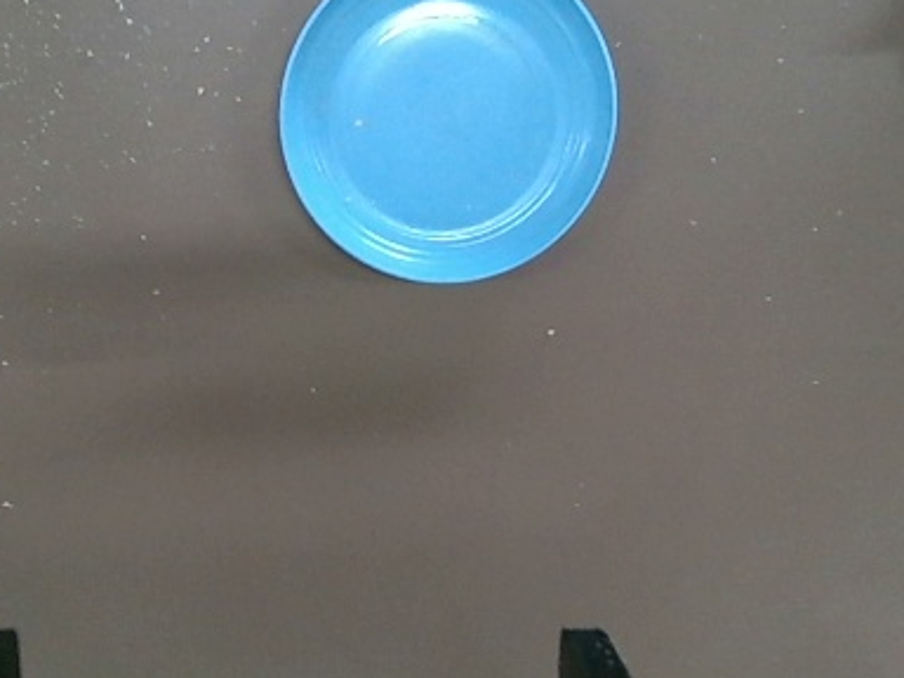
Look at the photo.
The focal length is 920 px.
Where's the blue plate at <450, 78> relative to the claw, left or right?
Right!
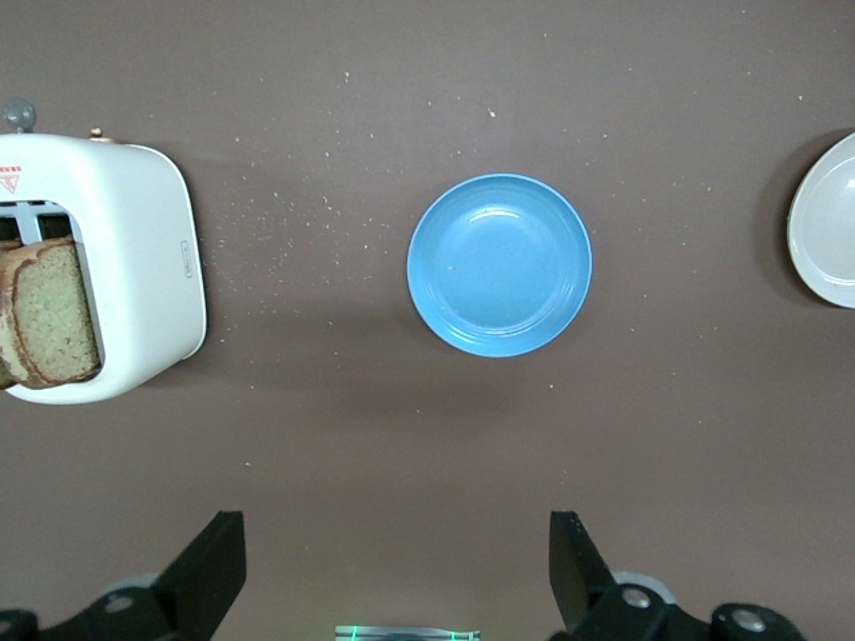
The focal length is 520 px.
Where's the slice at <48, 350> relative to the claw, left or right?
Left!
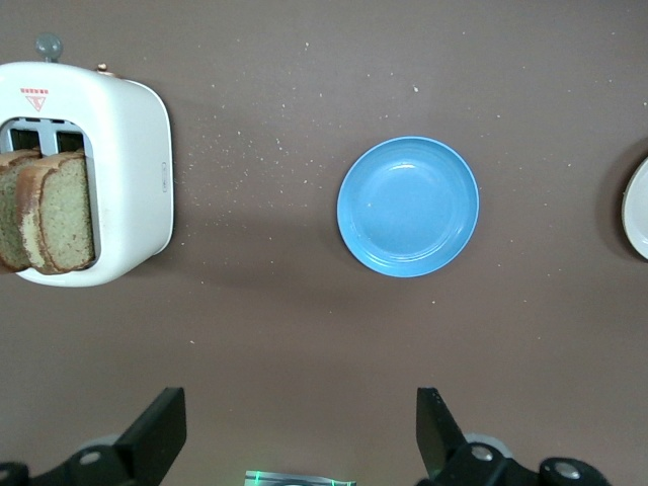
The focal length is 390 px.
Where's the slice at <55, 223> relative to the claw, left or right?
Left!
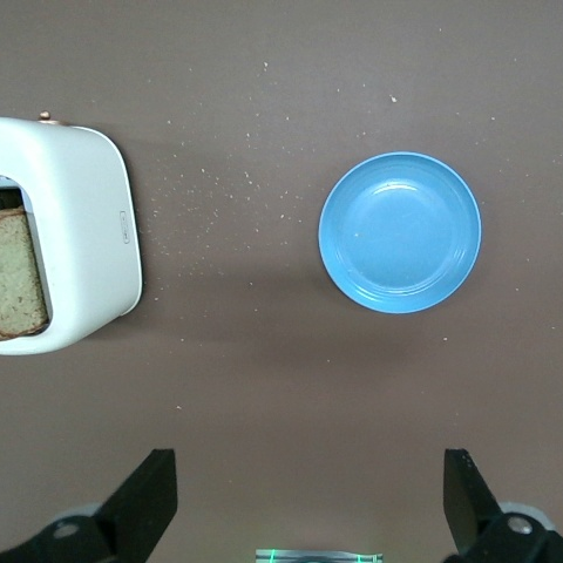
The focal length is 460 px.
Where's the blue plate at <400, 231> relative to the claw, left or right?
Right!
